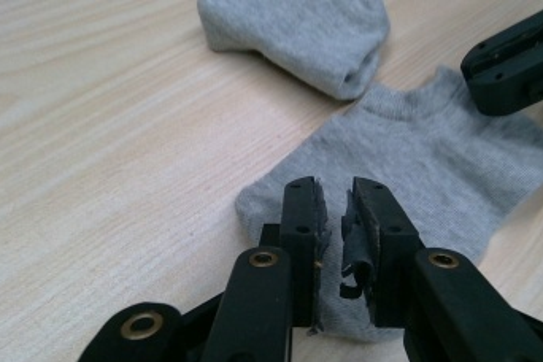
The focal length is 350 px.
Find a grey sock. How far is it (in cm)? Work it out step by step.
Position in the image: (319, 37)
Opposite edges: (213, 50), (377, 50)
Span in the image = 377 - 213 = 164 px
Real span ≈ 8.1 cm
Depth = focal length × real span / span in the image = 350 × 8.1 / 164 = 17.3 cm
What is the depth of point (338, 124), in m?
0.150
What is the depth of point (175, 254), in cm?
11.8
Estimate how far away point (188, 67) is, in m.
0.164
